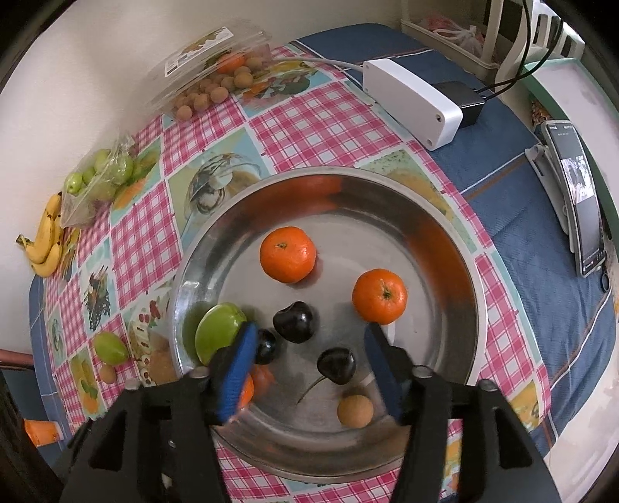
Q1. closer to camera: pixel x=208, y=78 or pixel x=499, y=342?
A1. Pixel x=499, y=342

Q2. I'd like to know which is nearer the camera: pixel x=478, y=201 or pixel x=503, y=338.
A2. Pixel x=503, y=338

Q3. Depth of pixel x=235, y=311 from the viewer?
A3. 6.4 inches

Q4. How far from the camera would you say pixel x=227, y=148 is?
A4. 9.1 inches

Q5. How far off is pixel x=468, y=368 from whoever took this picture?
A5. 4.6 inches

